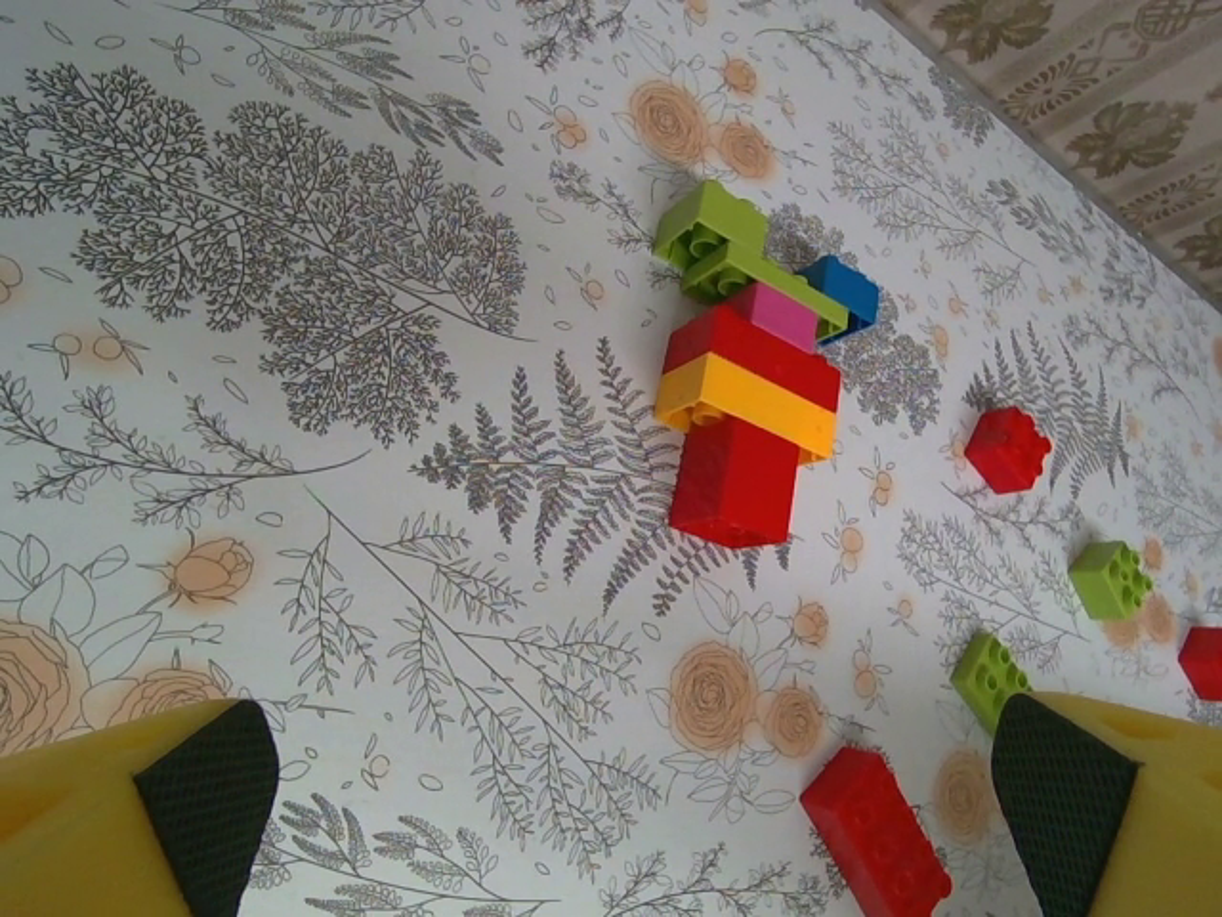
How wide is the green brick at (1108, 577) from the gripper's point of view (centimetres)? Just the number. 3.7
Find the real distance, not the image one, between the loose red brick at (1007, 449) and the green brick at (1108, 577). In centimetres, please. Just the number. 9.9
